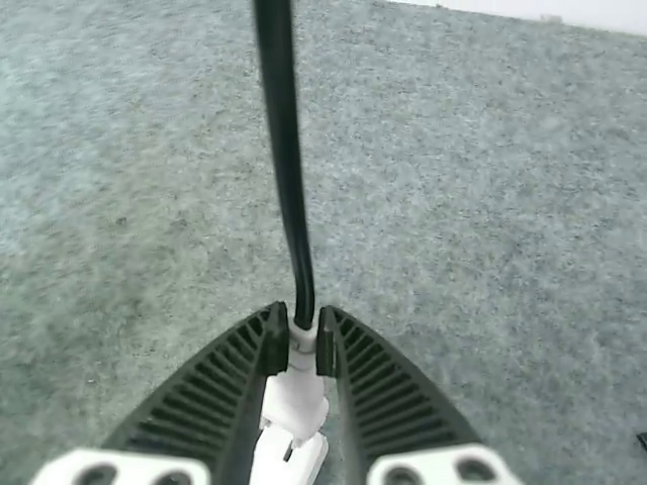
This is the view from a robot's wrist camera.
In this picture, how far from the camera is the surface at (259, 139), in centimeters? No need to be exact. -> approximately 26 centimeters
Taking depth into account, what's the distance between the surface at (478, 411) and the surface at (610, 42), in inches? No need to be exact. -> approximately 10 inches
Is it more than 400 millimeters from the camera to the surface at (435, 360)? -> nope
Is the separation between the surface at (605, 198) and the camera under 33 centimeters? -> yep
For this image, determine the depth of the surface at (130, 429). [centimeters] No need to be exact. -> approximately 8 centimeters
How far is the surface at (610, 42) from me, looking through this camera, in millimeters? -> approximately 289 millimeters
